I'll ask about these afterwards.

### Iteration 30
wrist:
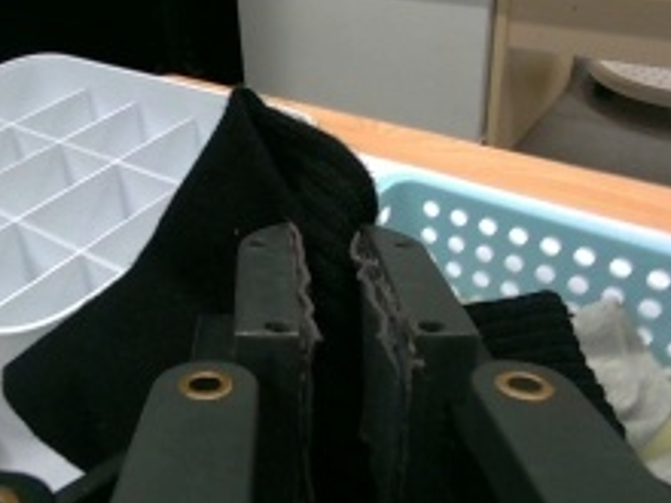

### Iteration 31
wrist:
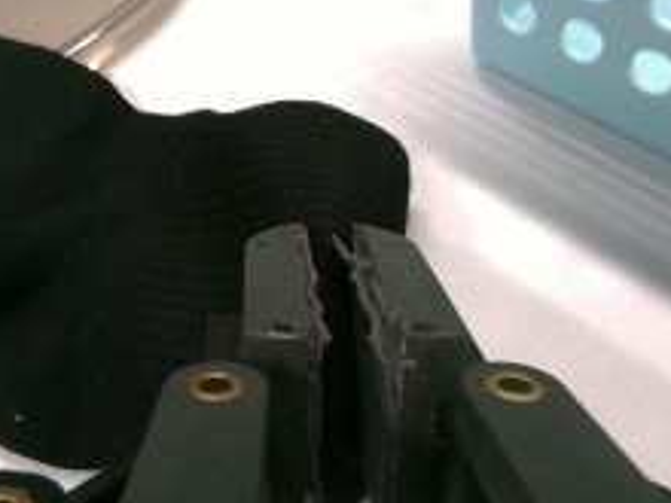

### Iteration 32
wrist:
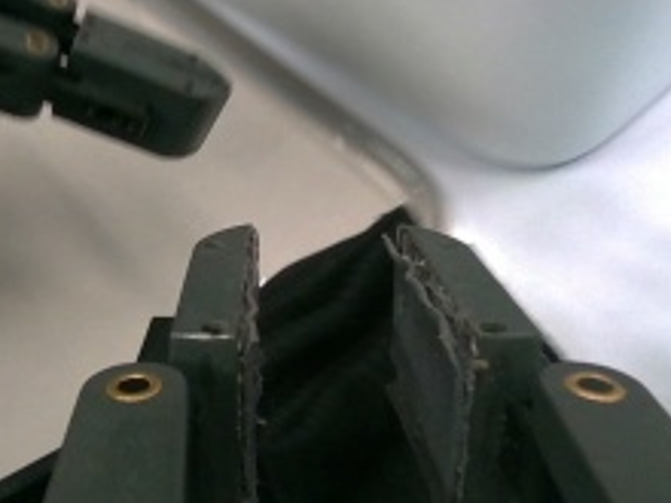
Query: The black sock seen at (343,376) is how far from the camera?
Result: Approx. 17.0 centimetres
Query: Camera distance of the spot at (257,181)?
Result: Approx. 22.5 centimetres
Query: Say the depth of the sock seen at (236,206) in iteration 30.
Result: Approx. 12.0 centimetres
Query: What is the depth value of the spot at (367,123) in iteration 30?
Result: Approx. 61.9 centimetres
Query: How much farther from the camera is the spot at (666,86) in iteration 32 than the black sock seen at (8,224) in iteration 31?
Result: 8.4 centimetres
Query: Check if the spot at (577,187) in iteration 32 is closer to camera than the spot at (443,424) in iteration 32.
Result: No
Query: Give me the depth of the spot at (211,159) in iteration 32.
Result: Approx. 23.4 centimetres
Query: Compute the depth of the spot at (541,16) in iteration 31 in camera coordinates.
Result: Approx. 13.8 centimetres
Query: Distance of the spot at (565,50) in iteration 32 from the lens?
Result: Approx. 16.9 centimetres
